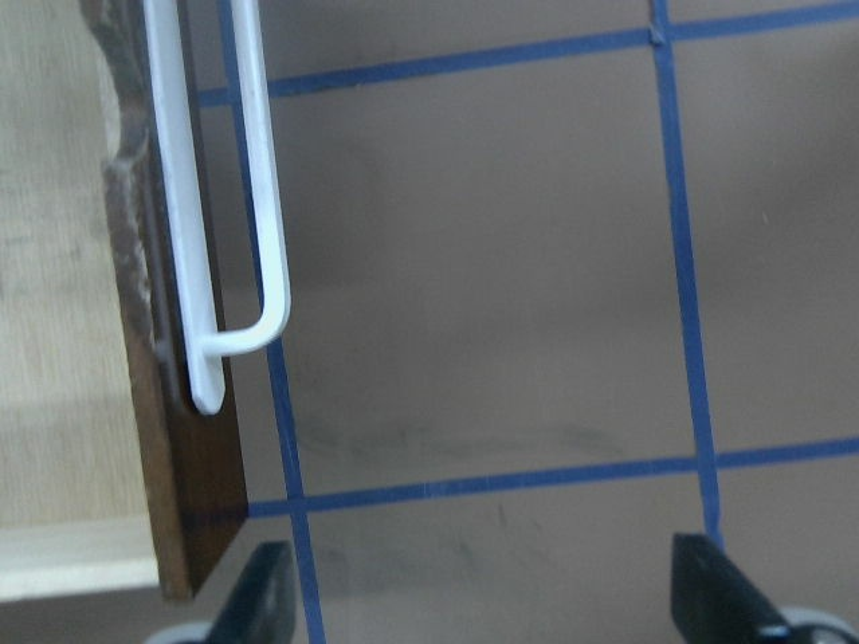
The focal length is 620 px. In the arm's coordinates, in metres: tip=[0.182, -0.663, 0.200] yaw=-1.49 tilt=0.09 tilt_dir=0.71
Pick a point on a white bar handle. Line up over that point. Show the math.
White bar handle: pixel (207, 345)
Where the gripper would land: (473, 416)
Gap right in the picture: about -0.093 m
Gap up in the picture: about 0.051 m
Picture right, in the arm's axes = (cos(yaw), sin(yaw)) = (cos(-1.49), sin(-1.49)) = (0.081, -0.997)
Picture up, in the arm's axes = (-sin(yaw), cos(yaw)) = (0.997, 0.081)
Move = gap right * picture right + gap up * picture up = -0.093 * (0.081, -0.997) + 0.051 * (0.997, 0.081) = (0.043, 0.097) m
Goal = tip + move = (0.182, -0.663) + (0.043, 0.097) = (0.225, -0.566) m
Distance to move = sqrt(0.043^2 + 0.097^2) = 0.106 m
Lined up before the move (within 0.02 m)? 0.106 >= 0.02, so no
